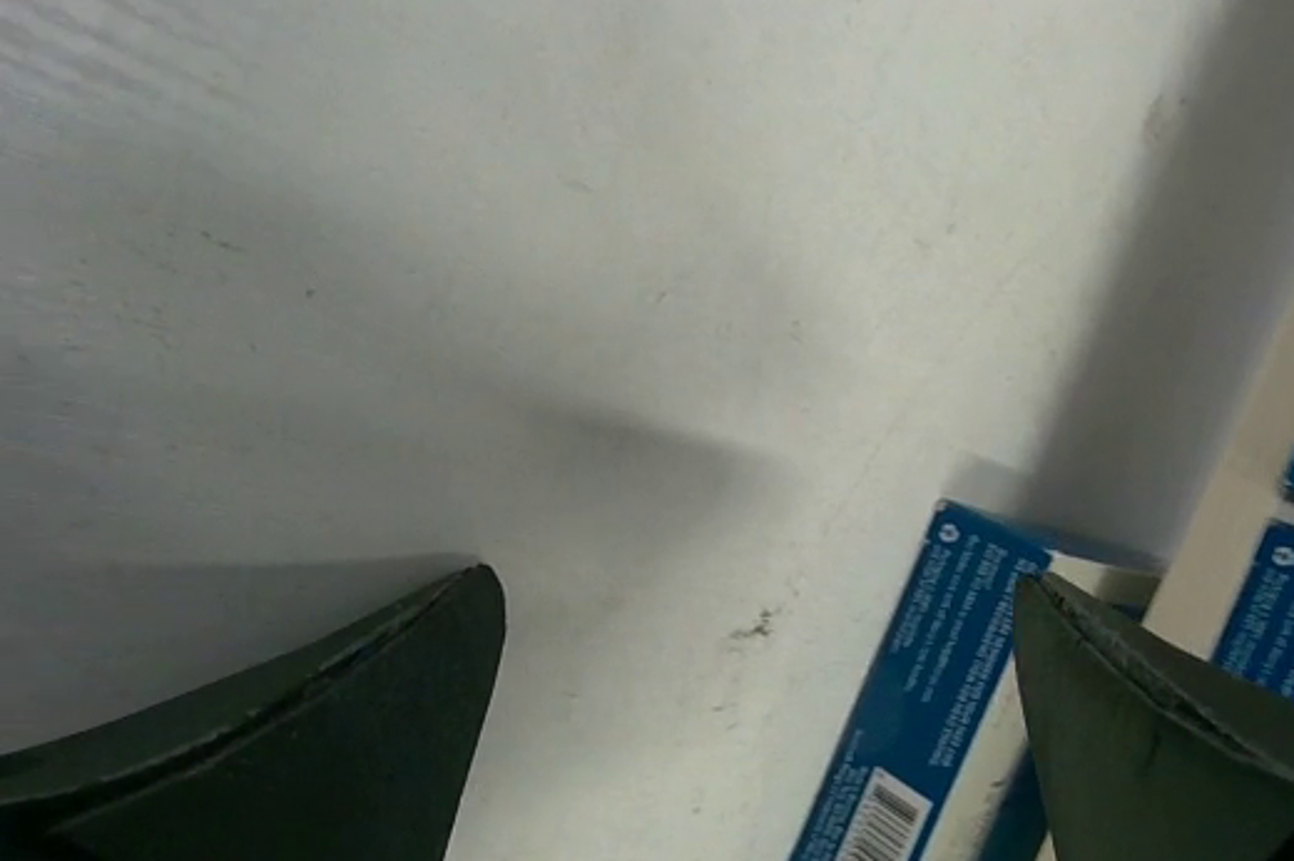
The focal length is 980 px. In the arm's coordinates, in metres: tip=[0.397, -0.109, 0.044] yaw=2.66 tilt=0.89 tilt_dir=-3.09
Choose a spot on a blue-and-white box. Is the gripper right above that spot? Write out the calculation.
Blue-and-white box: pixel (924, 824)
Spot straight below the gripper: (629, 516)
Gap right in the picture ≈ 0.061 m
Gap up in the picture ≈ -0.102 m
Picture right, in the arm's axes = (cos(yaw), sin(yaw)) = (cos(2.66), sin(2.66)) = (-0.886, 0.463)
Picture up, in the arm's axes = (-sin(yaw), cos(yaw)) = (-0.463, -0.886)
Move = gap right · picture right + gap up · picture up = 0.061 · (-0.886, 0.463) + (-0.102) · (-0.463, -0.886) = (-0.007, 0.119) m
New position = tip + move = (0.397, -0.109) + (-0.007, 0.119) = (0.390, 0.010) m
Length of the move = √((-0.007)² + 0.119²) = 0.119 m
Lined up (within 0.02 m)? 0.119 ≥ 0.02, so no
